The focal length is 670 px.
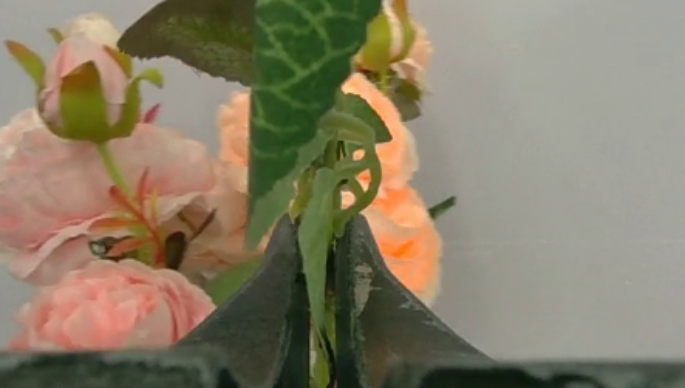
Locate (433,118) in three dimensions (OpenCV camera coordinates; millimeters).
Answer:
(64, -54, 470)

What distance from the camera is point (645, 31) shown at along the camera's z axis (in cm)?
43.7

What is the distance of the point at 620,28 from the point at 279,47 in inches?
16.32

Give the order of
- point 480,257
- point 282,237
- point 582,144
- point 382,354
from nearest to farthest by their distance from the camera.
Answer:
point 382,354 → point 282,237 → point 582,144 → point 480,257

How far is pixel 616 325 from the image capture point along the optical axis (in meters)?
0.556

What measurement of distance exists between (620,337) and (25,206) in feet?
1.588

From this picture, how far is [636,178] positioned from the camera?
489 millimetres

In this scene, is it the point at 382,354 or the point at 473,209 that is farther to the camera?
the point at 473,209

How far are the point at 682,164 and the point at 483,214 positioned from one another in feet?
0.482

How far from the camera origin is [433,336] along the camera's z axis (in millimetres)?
84

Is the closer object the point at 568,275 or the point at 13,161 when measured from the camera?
the point at 13,161

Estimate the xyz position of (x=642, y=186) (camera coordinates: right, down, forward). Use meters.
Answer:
(0.221, -0.006, 0.493)

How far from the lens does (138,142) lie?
24.6cm

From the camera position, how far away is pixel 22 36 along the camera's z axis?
17.54 inches

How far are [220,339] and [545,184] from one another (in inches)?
17.46

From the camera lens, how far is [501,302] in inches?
21.49

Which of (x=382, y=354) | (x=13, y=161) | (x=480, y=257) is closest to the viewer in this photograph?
(x=382, y=354)

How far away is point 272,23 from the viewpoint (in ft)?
0.262

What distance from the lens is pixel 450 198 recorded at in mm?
483

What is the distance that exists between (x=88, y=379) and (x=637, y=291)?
56.7 cm

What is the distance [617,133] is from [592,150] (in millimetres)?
21

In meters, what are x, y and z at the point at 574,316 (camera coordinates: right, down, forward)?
(0.188, 0.099, 0.552)
